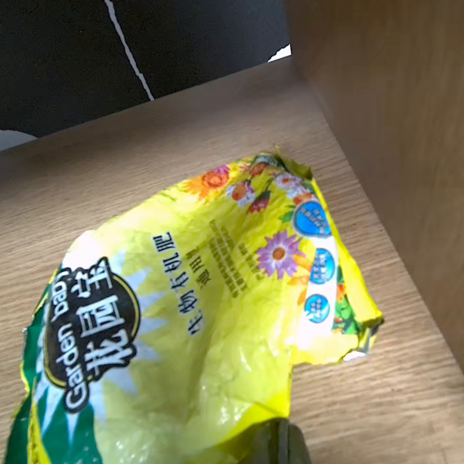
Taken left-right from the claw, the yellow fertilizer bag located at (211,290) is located 2 cm to the left.
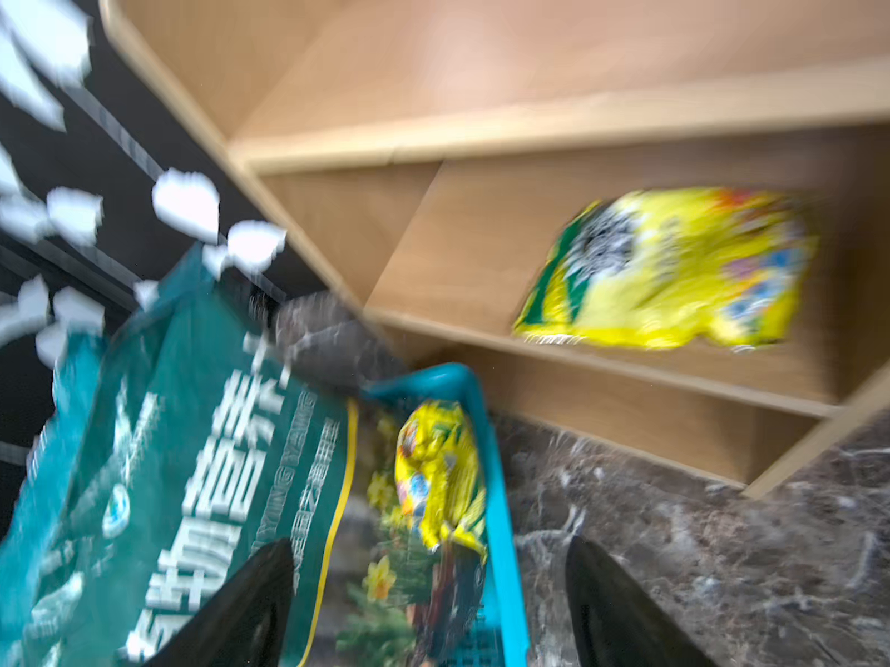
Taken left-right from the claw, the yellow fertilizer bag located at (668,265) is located 13 cm to the right.
